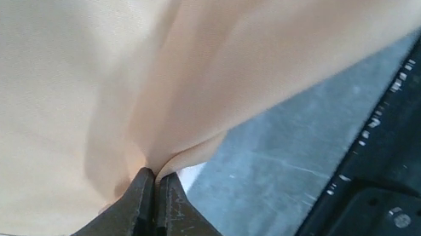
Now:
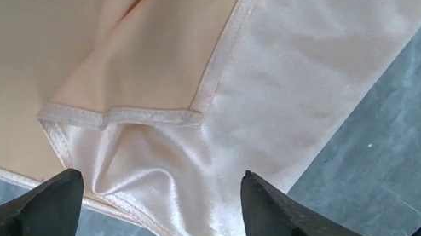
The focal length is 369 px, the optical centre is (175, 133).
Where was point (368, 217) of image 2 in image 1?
[261, 189]
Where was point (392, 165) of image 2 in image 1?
[261, 133]
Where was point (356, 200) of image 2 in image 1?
[239, 176]
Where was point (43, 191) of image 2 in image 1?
on the gripper
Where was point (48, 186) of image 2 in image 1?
on the gripper
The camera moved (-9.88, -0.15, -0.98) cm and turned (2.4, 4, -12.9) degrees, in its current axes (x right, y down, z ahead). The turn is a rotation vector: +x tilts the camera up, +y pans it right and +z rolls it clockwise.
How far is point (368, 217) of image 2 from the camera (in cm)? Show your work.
Same point in image 1: (261, 189)
Lens distortion: small
With the camera's turn undone = (261, 189) rotated by (-2.4, -4, 12.9) degrees = (219, 219)
Shift in x = 219 - 368 = -149 px
Pixels from centre = 219 - 175 = 44 px
Depth = (focal length * move right - pixels from centre * move ahead) / shift = (369 * (-9.88) - 44 * (-0.98)) / (-149) = (-3645.72 - (-43.12)) / (-149) = -3602.6 / (-149) = 24.2 cm
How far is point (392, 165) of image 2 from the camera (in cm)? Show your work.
Same point in image 1: (261, 133)
Lens distortion: small
With the camera's turn undone = (261, 133) rotated by (-2.4, -4, 12.9) degrees = (231, 164)
Shift in x = 231 - 392 = -161 px
Pixels from centre = 231 - 175 = 56 px
Depth = (focal length * move right - pixels from centre * move ahead) / shift = (369 * (-9.88) - 56 * (-0.98)) / (-161) = (-3645.72 - (-54.88)) / (-161) = -3590.84 / (-161) = 22.3 cm
